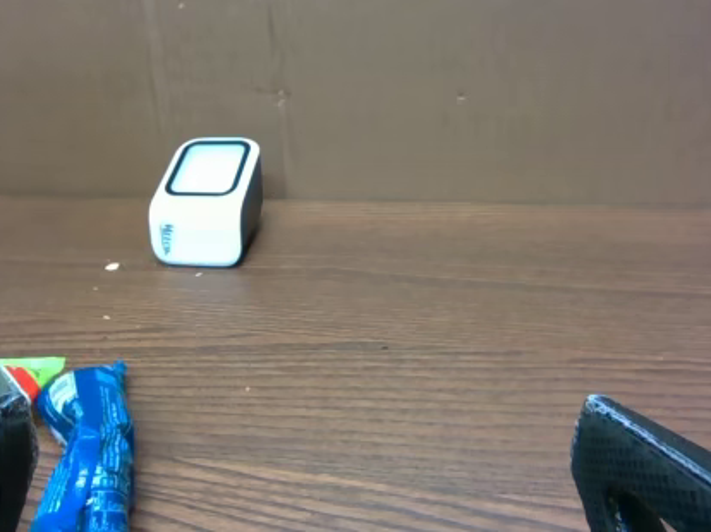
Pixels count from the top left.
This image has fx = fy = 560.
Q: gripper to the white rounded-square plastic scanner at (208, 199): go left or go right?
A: left
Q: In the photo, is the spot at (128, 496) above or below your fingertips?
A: below
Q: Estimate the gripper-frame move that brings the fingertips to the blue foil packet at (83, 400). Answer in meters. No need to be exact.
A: 0.12 metres to the left / 0.15 metres down / 0.17 metres forward
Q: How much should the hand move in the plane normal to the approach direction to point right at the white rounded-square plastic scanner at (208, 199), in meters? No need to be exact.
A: 0.09 metres to the left / 0.13 metres down
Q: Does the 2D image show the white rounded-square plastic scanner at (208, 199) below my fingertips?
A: no
